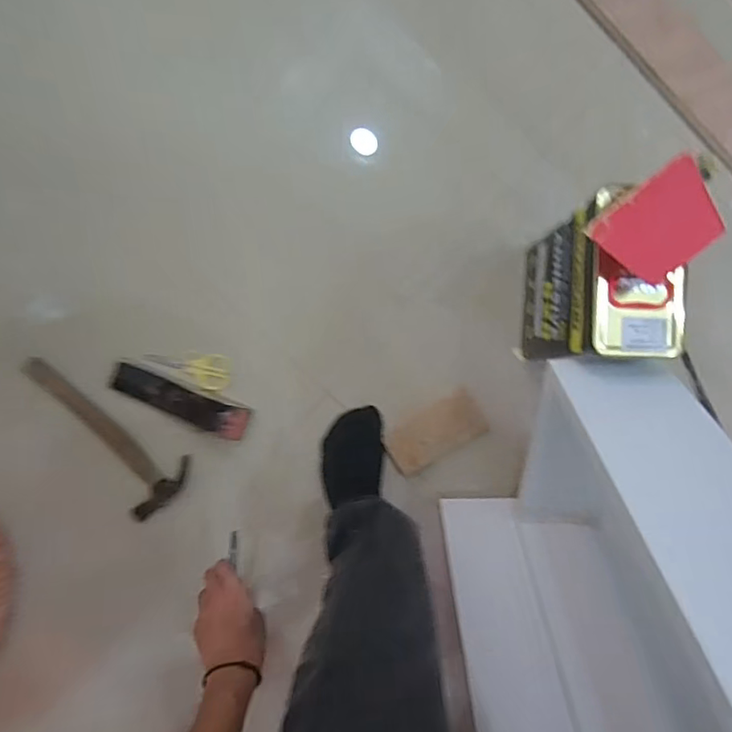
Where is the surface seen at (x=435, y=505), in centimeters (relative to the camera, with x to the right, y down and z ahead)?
(9.9, 19.7, 74.5)

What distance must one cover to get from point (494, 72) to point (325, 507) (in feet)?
2.082

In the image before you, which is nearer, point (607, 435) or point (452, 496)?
point (607, 435)

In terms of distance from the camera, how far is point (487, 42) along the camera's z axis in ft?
2.291

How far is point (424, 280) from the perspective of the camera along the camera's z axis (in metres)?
0.751

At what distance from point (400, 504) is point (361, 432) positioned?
115 mm

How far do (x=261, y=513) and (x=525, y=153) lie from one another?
0.624 metres

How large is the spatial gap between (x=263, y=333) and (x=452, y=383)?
0.284 m

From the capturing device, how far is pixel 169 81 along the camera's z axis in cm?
131.6

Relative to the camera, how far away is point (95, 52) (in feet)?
3.907

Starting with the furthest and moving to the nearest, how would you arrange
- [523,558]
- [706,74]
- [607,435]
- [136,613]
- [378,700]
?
[136,613], [706,74], [523,558], [607,435], [378,700]

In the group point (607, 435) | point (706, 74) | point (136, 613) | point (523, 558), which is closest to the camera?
point (607, 435)

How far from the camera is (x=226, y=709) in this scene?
46.1 centimetres

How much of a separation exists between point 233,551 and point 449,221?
514 millimetres

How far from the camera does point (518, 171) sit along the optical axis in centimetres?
73.2

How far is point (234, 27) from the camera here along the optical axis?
127.7cm

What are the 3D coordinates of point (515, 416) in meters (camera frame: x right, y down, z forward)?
(0.212, 0.073, 0.753)

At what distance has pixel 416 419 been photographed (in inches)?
29.79

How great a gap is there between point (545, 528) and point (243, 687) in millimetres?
410

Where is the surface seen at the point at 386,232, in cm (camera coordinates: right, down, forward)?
(2.8, -18.8, 75.1)

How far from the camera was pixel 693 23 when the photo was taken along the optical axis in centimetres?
72.5

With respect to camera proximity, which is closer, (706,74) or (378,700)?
(378,700)

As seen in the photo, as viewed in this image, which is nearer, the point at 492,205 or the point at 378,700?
the point at 378,700
